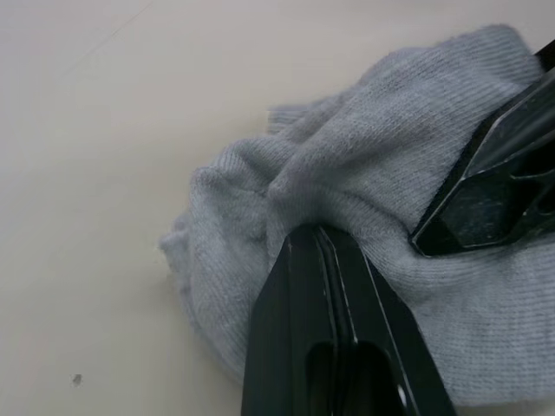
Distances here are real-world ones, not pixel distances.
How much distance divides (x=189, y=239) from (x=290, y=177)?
31 millimetres

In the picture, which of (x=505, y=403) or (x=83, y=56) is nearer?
(x=505, y=403)

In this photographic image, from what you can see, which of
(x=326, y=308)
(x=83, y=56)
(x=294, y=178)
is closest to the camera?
(x=326, y=308)

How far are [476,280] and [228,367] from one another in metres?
0.06

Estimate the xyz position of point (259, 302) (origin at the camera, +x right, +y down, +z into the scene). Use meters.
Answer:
(-0.004, 0.019, 0.068)

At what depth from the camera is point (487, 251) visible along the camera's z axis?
81mm

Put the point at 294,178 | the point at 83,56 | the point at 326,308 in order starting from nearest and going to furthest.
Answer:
the point at 326,308, the point at 294,178, the point at 83,56

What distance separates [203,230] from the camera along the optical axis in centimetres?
8.9

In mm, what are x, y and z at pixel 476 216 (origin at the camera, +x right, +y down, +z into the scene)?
(45, 2, 76)

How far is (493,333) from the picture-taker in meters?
0.07

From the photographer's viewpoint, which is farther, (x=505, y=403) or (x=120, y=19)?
(x=120, y=19)

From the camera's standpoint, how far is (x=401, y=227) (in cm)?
8.4

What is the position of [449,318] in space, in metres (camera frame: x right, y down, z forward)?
(0.040, 0.026, 0.079)

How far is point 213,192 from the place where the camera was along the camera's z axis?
96 mm

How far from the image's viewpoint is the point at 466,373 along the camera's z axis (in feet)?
0.23

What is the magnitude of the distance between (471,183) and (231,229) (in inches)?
2.38

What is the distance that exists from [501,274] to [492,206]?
1.7cm

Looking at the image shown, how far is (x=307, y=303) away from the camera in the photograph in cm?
6.2

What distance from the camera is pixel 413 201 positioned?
0.08 meters

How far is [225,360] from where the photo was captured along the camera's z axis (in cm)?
7.7

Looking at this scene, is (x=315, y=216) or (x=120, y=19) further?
(x=120, y=19)

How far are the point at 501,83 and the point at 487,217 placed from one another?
0.105 ft

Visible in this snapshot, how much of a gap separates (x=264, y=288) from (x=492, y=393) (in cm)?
5.1
